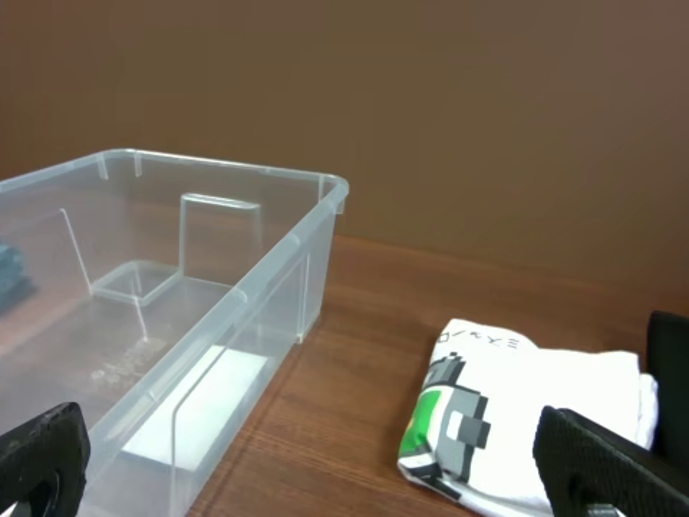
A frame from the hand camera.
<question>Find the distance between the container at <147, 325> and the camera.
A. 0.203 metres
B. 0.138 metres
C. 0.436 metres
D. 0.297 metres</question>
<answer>C.</answer>
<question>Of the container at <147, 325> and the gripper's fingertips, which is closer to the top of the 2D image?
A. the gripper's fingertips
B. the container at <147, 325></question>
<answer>B.</answer>
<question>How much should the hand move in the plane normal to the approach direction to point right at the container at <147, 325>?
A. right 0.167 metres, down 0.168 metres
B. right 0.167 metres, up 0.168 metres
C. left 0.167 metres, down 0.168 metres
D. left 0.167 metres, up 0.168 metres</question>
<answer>C.</answer>
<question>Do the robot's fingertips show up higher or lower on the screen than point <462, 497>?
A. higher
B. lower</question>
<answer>A.</answer>
